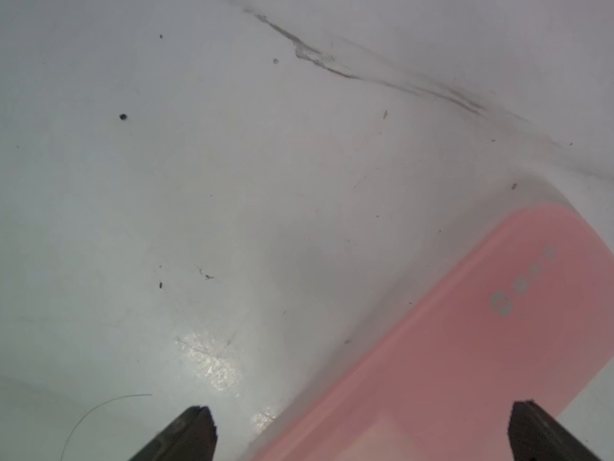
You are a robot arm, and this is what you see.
**Question:** Measure how far the pink case at (398, 449) sits above or below the gripper's centerline in the wrist view. Roughly is fine.
**Answer:** down: 6cm

**Question:** which way to nudge the arm for the pink case at (398, 449), left or right
**Answer:** right

**Question:** Measured only along the gripper's pointing direction, how far away from the fingertips is the pink case at (398, 449)? Roughly is fine.
**Answer:** 3cm

